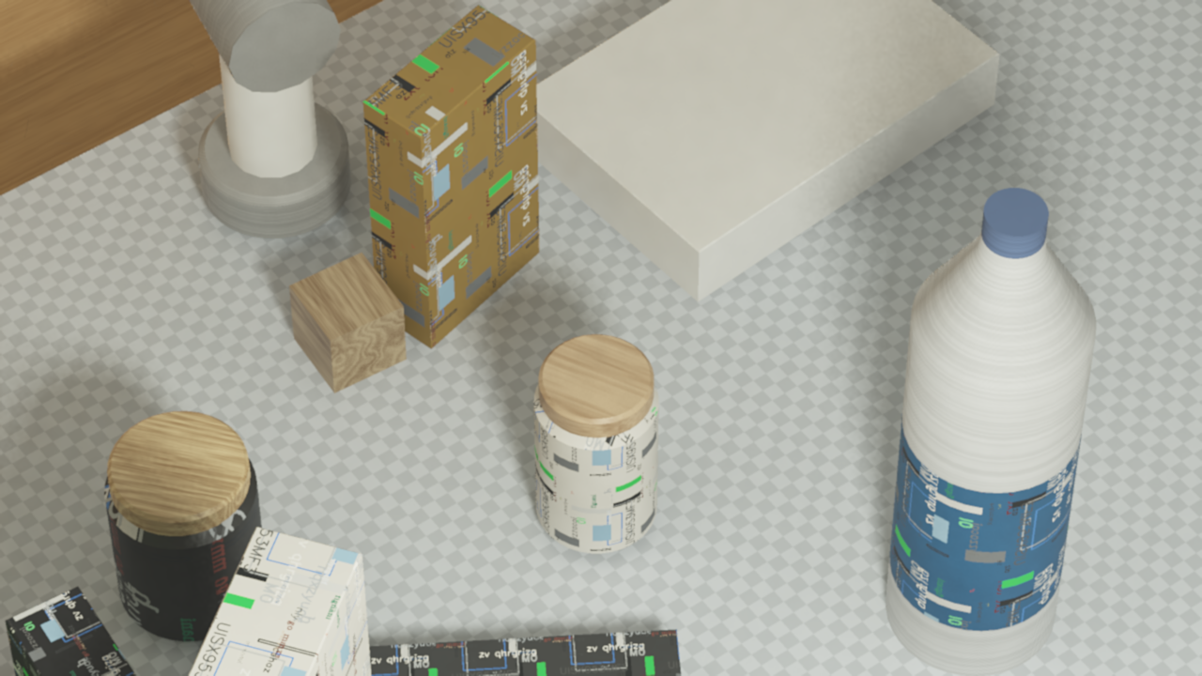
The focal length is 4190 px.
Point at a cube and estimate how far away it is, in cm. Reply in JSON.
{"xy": [347, 322], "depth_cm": 223.7}
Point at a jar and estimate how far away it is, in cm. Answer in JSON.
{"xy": [596, 444], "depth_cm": 212.0}
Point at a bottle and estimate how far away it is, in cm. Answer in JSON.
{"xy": [989, 446], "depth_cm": 199.9}
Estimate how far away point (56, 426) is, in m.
2.249
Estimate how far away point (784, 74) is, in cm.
235.3
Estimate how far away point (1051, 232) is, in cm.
233.6
